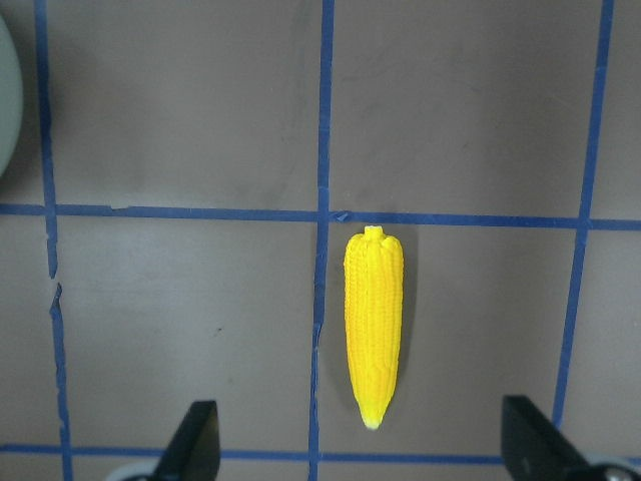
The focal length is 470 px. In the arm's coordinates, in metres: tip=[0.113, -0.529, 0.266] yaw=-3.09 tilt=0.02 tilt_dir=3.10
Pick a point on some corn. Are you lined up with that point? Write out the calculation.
Corn: at (373, 263)
Where the gripper would land: (333, 274)
Offset right in the image ≈ 0.031 m
Offset up in the image ≈ 0.017 m
Image right, in the arm's axes = (cos(yaw), sin(yaw)) = (cos(-3.09), sin(-3.09)) = (-0.999, -0.052)
Image up, in the arm's axes = (-sin(yaw), cos(yaw)) = (0.052, -0.999)
Move = offset right × image right + offset up × image up = 0.031 × (-0.999, -0.052) + 0.017 × (0.052, -0.999) = (-0.030, -0.019) m
Target = tip + move = (0.113, -0.529) + (-0.030, -0.019) = (0.083, -0.548) m
Length of the move = √((-0.030)² + (-0.019)²) = 0.036 m
Lined up (within 0.02 m)? 0.036 ≥ 0.02, so no
